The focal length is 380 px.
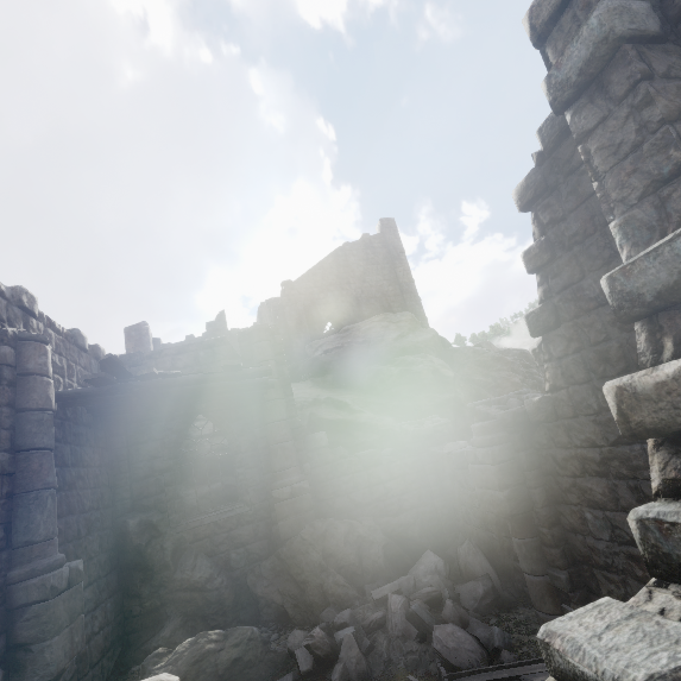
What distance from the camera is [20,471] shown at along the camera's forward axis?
19.1ft

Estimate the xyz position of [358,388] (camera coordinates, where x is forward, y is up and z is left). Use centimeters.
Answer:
(1894, -234, -90)

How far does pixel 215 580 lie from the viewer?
9.74 m

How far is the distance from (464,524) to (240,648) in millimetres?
6320

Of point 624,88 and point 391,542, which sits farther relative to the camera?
point 391,542

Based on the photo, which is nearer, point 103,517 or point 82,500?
point 82,500

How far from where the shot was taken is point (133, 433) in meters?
10.8

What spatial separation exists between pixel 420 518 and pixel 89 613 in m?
8.23

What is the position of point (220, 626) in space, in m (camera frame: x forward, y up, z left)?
(9.76, -7.19, 3.01)

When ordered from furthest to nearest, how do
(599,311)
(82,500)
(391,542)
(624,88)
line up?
(391,542) > (82,500) > (599,311) > (624,88)

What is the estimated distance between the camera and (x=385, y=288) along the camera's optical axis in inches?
1170

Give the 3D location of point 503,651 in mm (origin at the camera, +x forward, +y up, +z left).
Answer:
(6437, -5195, -2726)

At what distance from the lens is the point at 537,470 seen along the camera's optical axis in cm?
703

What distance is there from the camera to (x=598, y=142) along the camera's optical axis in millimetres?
3756

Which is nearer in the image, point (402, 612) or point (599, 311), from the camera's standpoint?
point (599, 311)

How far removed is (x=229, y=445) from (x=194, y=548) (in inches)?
108

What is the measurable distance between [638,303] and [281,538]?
964 cm

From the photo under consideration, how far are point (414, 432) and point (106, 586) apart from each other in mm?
8629

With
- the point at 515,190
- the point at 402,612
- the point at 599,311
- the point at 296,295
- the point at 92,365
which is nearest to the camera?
the point at 599,311

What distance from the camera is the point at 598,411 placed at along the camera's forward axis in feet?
18.5

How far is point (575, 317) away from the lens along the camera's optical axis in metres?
5.73

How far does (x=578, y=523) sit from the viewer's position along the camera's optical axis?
253 inches

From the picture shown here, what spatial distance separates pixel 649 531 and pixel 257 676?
24.3 ft
